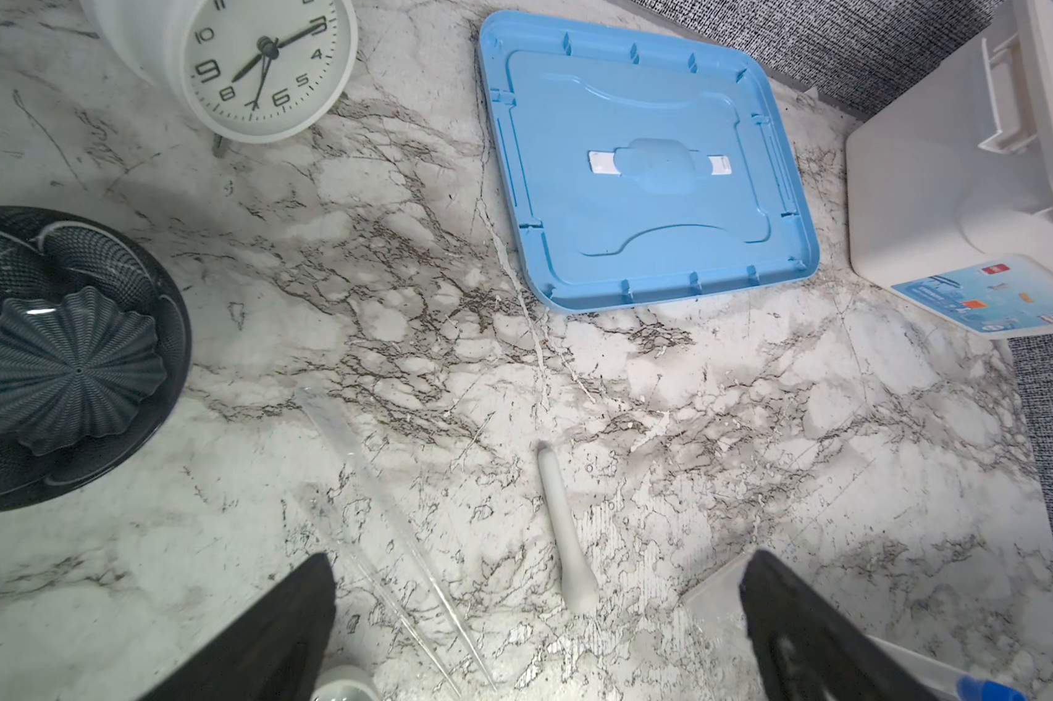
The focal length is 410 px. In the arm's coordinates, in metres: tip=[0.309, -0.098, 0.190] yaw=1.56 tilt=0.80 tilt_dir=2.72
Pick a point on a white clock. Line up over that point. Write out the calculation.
White clock: at (241, 33)
Spot straight below the gripper: (420, 500)
Offset right in the picture ~ -0.110 m
Offset up in the picture ~ 0.217 m
Picture right, in the arm's axes = (cos(yaw), sin(yaw)) = (cos(1.56), sin(1.56)) = (0.011, 1.000)
Picture up, in the arm's axes = (-sin(yaw), cos(yaw)) = (-1.000, 0.011)
Move = offset right * picture right + offset up * picture up = -0.110 * (0.011, 1.000) + 0.217 * (-1.000, 0.011) = (-0.218, -0.108) m
New position = tip + move = (0.309, -0.098) + (-0.218, -0.108) = (0.091, -0.206) m
Distance to move = sqrt((-0.218)**2 + (-0.108)**2) = 0.243 m
Lined up before moving (within 0.02 m)? 0.243 >= 0.02, so no
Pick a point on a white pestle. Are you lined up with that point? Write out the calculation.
White pestle: at (578, 581)
Spot straight below the gripper: (420, 500)
Offset right in the picture ~ 0.099 m
Offset up in the picture ~ -0.049 m
Picture right, in the arm's axes = (cos(yaw), sin(yaw)) = (cos(1.56), sin(1.56)) = (0.011, 1.000)
Picture up, in the arm's axes = (-sin(yaw), cos(yaw)) = (-1.000, 0.011)
Move = offset right * picture right + offset up * picture up = 0.099 * (0.011, 1.000) + (-0.049) * (-1.000, 0.011) = (0.050, 0.098) m
New position = tip + move = (0.309, -0.098) + (0.050, 0.098) = (0.359, 0.000) m
Distance to move = sqrt(0.050**2 + 0.098**2) = 0.110 m
Lined up (within 0.02 m)? 0.110 >= 0.02, so no
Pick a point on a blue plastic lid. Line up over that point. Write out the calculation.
Blue plastic lid: at (656, 198)
Spot straight below the gripper: (420, 500)
Offset right in the picture ~ 0.192 m
Offset up in the picture ~ 0.235 m
Picture right, in the arm's axes = (cos(yaw), sin(yaw)) = (cos(1.56), sin(1.56)) = (0.011, 1.000)
Picture up, in the arm's axes = (-sin(yaw), cos(yaw)) = (-1.000, 0.011)
Move = offset right * picture right + offset up * picture up = 0.192 * (0.011, 1.000) + 0.235 * (-1.000, 0.011) = (-0.233, 0.195) m
New position = tip + move = (0.309, -0.098) + (-0.233, 0.195) = (0.076, 0.097) m
Distance to move = sqrt((-0.233)**2 + 0.195**2) = 0.304 m
Lined up before moving (within 0.02 m)? 0.304 >= 0.02, so no
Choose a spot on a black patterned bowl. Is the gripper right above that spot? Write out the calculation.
Black patterned bowl: at (55, 308)
Spot straight below the gripper: (420, 500)
Offset right in the picture ~ -0.179 m
Offset up in the picture ~ 0.092 m
Picture right, in the arm's axes = (cos(yaw), sin(yaw)) = (cos(1.56), sin(1.56)) = (0.011, 1.000)
Picture up, in the arm's axes = (-sin(yaw), cos(yaw)) = (-1.000, 0.011)
Move = offset right * picture right + offset up * picture up = -0.179 * (0.011, 1.000) + 0.092 * (-1.000, 0.011) = (-0.094, -0.178) m
New position = tip + move = (0.309, -0.098) + (-0.094, -0.178) = (0.215, -0.276) m
Distance to move = sqrt((-0.094)**2 + (-0.178)**2) = 0.201 m
Lined up (within 0.02 m)? 0.201 >= 0.02, so no
